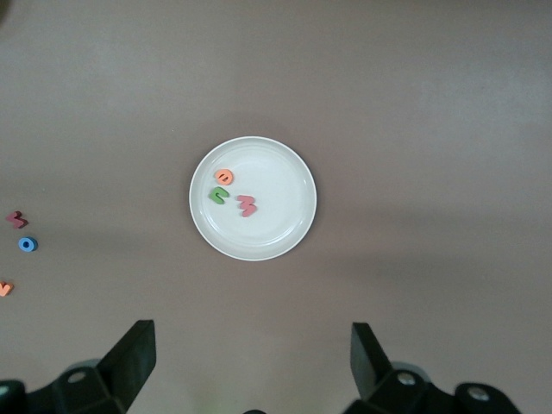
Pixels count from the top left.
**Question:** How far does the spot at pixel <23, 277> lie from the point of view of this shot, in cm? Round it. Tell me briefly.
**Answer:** It's about 58 centimetres away.

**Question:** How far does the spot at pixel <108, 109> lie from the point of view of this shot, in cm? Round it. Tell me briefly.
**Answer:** It's about 51 centimetres away.

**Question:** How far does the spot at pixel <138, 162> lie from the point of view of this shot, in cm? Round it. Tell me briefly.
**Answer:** It's about 53 centimetres away.

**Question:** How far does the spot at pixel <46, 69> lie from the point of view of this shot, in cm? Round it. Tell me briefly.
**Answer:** It's about 50 centimetres away.

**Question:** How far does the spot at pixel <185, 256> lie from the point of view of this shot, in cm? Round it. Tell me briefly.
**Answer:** It's about 57 centimetres away.

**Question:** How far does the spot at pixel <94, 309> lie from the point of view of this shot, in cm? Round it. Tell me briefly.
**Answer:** It's about 59 centimetres away.

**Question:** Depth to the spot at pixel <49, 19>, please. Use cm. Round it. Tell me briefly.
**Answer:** Somewhere near 49 centimetres.

